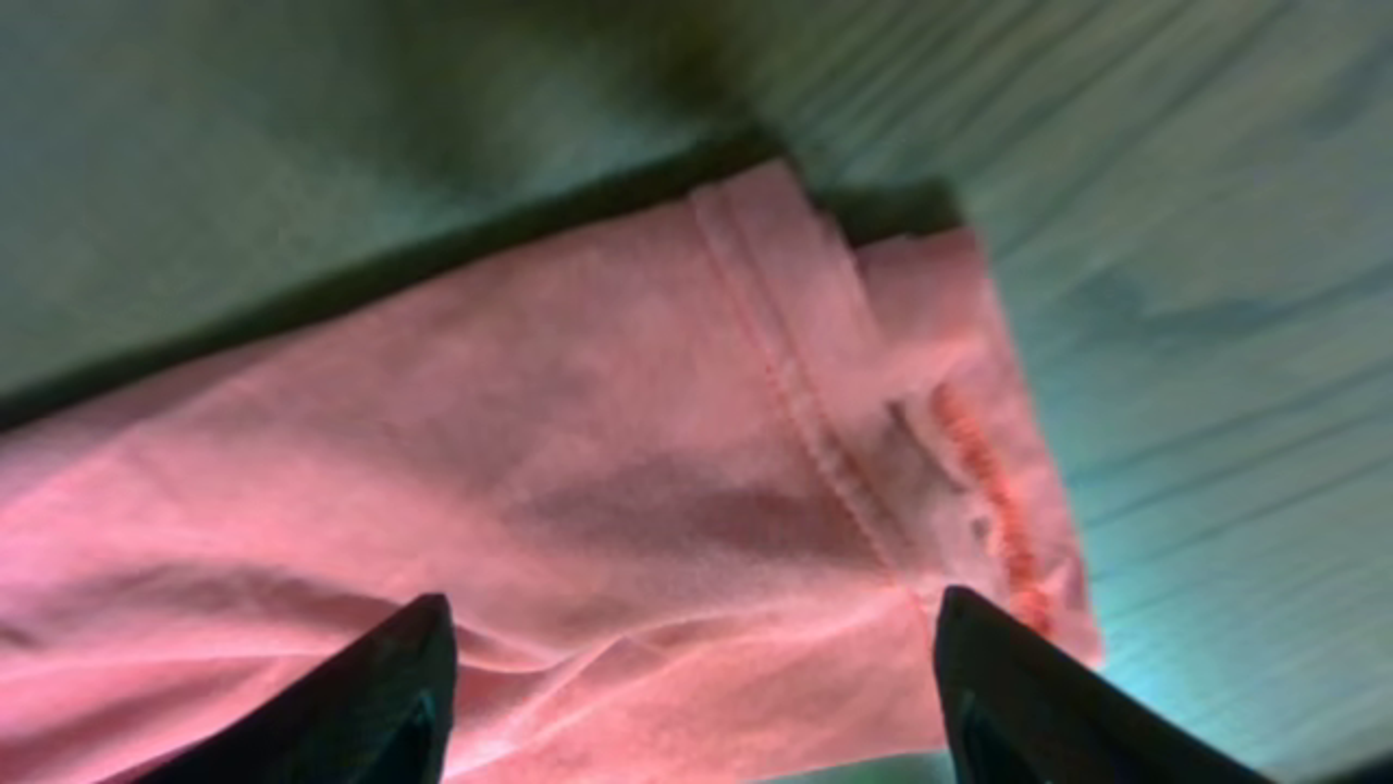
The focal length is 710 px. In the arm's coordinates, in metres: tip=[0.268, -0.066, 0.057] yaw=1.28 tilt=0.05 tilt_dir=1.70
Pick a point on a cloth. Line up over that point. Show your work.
Cloth: pixel (664, 436)
Going straight down, the gripper lands at: (678, 436)
Error right in the picture ~ -0.003 m
Error up in the picture ~ 0.000 m
Picture right, in the arm's axes = (cos(yaw), sin(yaw)) = (cos(1.28), sin(1.28)) = (0.287, 0.958)
Picture up, in the arm's axes = (-sin(yaw), cos(yaw)) = (-0.958, 0.287)
Move = error right * picture right + error up * picture up = -0.003 * (0.287, 0.958) + 0.000 * (-0.958, 0.287) = (-0.001, -0.003) m
Goal = tip + move = (0.268, -0.066) + (-0.001, -0.003) = (0.267, -0.069) m
Length of the move = sqrt((-0.001)**2 + (-0.003)**2) = 0.003 m
Already lined up (within 0.02 m)? 0.003 < 0.02, so yes
